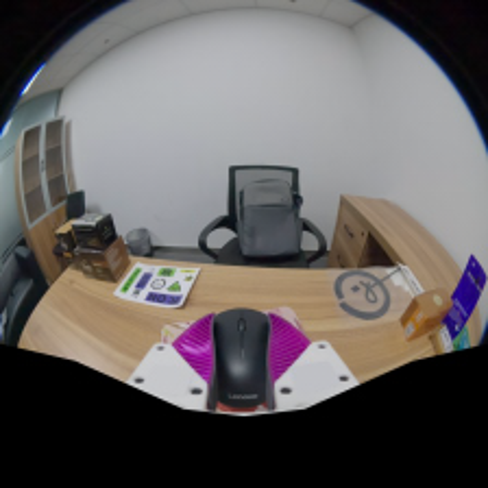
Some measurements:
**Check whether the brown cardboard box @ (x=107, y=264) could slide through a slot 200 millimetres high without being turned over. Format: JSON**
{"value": true}

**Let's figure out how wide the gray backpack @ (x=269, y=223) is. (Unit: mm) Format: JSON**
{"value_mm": 324}

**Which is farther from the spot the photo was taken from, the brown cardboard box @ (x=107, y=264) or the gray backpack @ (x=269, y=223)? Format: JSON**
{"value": "gray backpack"}

